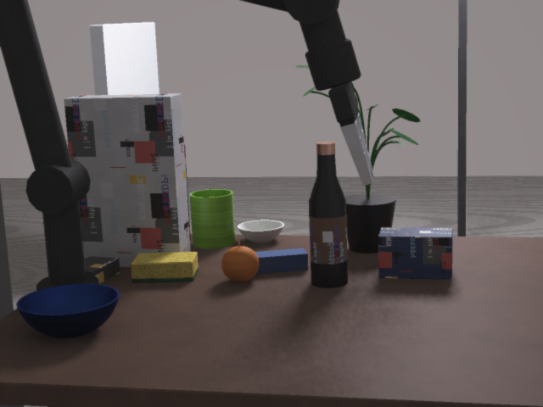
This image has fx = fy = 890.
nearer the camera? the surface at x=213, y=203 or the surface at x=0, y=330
The surface at x=0, y=330.

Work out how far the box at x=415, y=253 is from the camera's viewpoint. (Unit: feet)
4.7 ft.

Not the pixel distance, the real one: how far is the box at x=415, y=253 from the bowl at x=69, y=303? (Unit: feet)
1.8 ft.

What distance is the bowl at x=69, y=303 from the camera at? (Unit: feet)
4.4 ft.

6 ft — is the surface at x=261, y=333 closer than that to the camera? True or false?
True.

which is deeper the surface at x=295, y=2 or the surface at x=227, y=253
The surface at x=227, y=253.

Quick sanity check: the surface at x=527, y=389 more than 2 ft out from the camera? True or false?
True.

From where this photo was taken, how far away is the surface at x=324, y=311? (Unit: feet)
4.3 ft.

